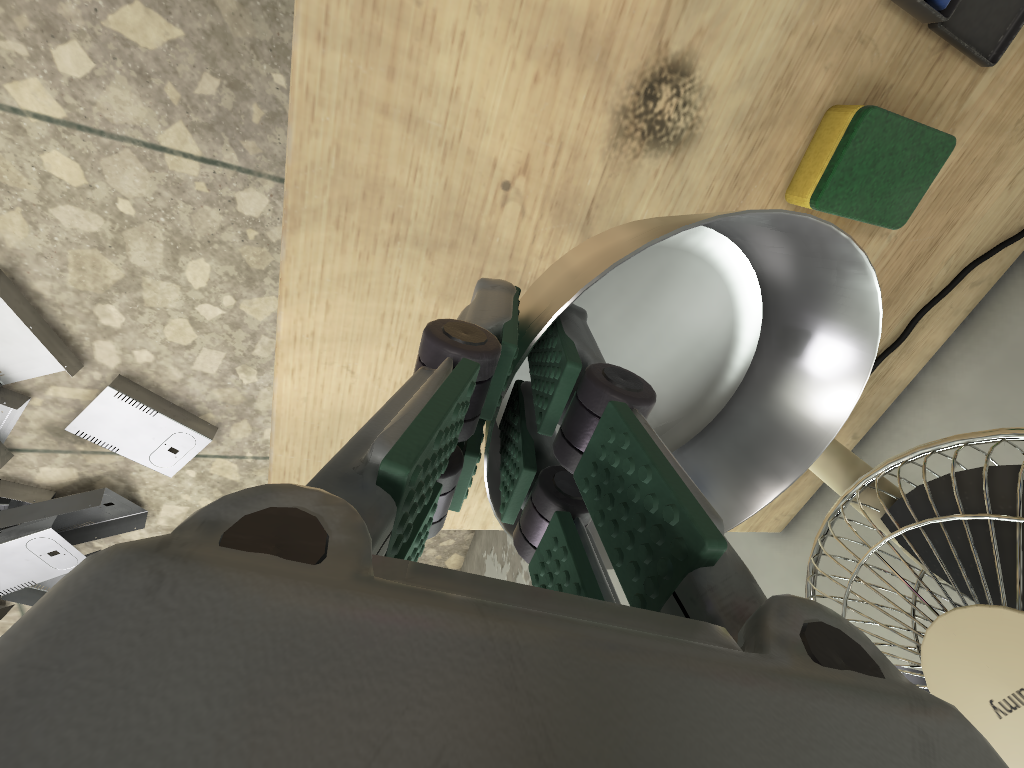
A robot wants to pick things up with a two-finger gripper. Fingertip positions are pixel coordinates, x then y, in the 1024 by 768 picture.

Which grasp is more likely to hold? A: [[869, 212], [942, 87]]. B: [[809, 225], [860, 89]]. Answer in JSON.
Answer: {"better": "B", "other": "finger_hits_object"}

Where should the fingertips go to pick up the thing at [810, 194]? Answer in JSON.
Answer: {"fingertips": [[822, 228], [893, 101]]}

